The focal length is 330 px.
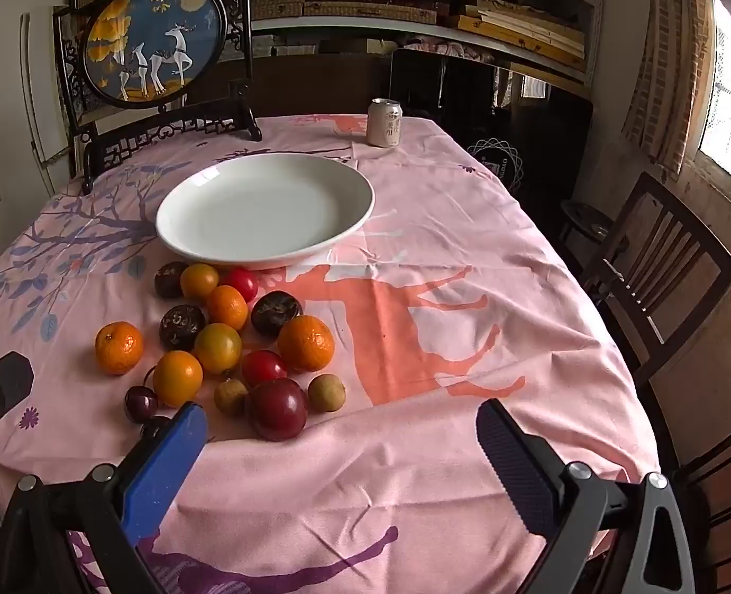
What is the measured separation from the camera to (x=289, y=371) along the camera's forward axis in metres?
0.228

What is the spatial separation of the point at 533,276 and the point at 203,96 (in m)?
1.386

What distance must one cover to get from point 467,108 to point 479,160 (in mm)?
235

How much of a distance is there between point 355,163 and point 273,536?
19.29 inches

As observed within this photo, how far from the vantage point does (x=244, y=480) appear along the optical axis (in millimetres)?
158

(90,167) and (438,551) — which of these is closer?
(438,551)

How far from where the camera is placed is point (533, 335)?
26.0 centimetres

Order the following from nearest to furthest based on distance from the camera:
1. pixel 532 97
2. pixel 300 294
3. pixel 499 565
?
pixel 499 565
pixel 300 294
pixel 532 97

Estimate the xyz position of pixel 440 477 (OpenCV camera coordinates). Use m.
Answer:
(0.047, 0.108, 0.171)

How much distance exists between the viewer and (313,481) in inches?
6.59

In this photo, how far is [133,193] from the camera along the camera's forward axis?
1.364 ft

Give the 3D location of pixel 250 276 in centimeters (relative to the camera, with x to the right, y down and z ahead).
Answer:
(-9.8, -1.8, 26.8)

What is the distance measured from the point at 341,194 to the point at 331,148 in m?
0.206

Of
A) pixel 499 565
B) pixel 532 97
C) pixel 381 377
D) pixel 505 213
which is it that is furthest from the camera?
pixel 532 97

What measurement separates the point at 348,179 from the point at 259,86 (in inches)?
40.76

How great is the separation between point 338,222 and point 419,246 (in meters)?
0.094

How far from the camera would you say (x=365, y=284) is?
0.300 metres

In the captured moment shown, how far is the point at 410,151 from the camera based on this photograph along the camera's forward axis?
22.28 inches

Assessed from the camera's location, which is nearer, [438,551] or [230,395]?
[438,551]

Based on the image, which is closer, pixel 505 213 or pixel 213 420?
pixel 213 420

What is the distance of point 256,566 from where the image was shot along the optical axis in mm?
122

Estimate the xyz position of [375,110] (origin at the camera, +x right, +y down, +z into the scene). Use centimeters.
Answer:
(2.3, -34.6, 53.5)

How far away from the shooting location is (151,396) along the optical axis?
0.178m
